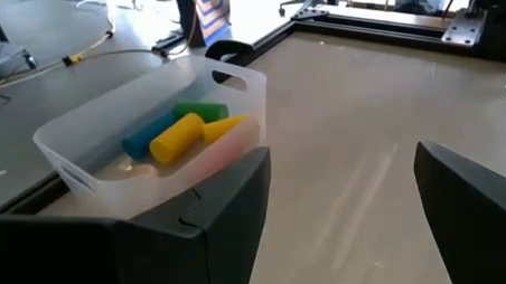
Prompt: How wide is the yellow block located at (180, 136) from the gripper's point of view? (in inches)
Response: around 1.1in

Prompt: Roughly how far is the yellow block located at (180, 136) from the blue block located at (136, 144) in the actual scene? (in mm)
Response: around 52mm

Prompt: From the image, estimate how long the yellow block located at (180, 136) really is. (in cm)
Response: around 6.3cm

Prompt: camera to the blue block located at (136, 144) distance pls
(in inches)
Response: around 15.4in

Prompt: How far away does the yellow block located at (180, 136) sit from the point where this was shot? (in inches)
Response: around 15.2in

